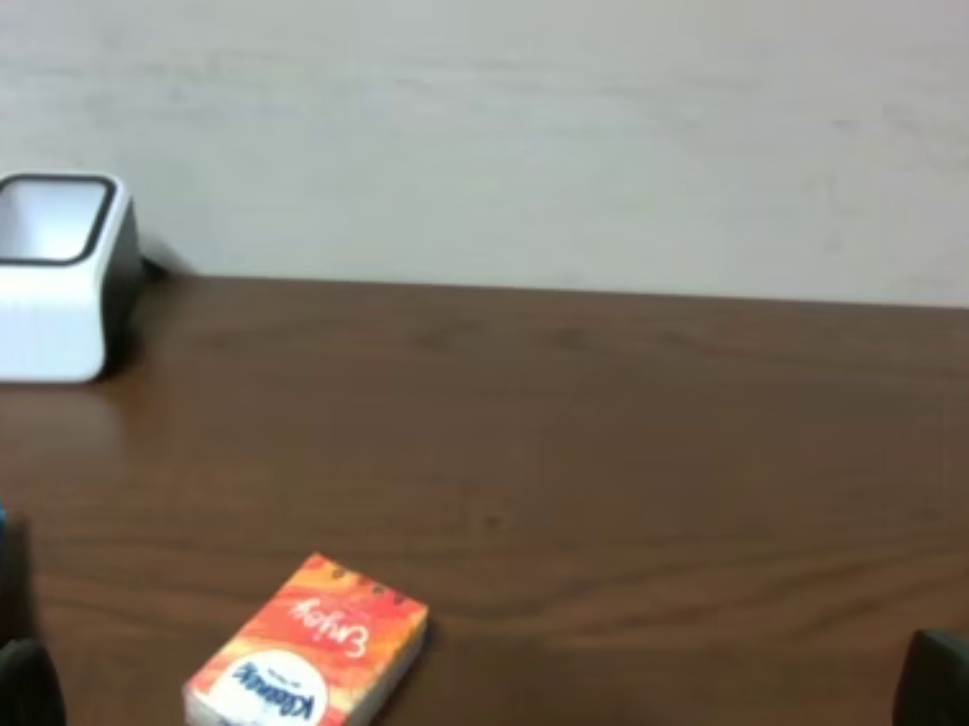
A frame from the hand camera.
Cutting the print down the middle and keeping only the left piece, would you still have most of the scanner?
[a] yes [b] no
a
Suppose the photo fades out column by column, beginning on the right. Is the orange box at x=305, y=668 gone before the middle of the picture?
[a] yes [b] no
b
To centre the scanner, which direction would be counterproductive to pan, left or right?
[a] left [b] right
b
